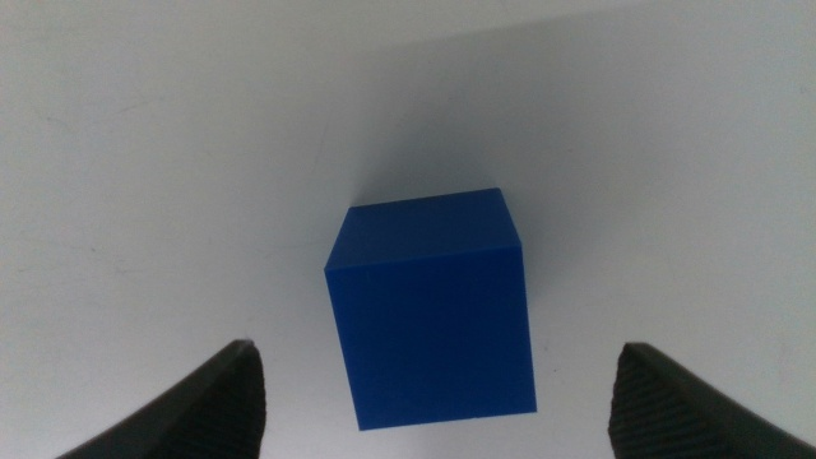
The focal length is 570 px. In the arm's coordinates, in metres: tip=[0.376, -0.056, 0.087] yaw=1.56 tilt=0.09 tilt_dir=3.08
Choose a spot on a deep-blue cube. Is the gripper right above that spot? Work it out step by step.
Deep-blue cube: at (426, 267)
Spot straight below the gripper: (430, 332)
Offset right in the image ≈ -0.001 m
Offset up in the image ≈ 0.018 m
Image right, in the arm's axes = (cos(yaw), sin(yaw)) = (cos(1.56), sin(1.56)) = (0.011, 1.000)
Image up, in the arm's axes = (-sin(yaw), cos(yaw)) = (-1.000, 0.011)
Move = offset right × image right + offset up × image up = -0.001 × (0.011, 1.000) + 0.018 × (-1.000, 0.011) = (-0.018, -0.001) m
Goal = tip + move = (0.376, -0.056) + (-0.018, -0.001) = (0.358, -0.057) m
Length of the move = √((-0.018)² + (-0.001)²) = 0.018 m
Lined up (within 0.02 m)? 0.018 < 0.02, so yes
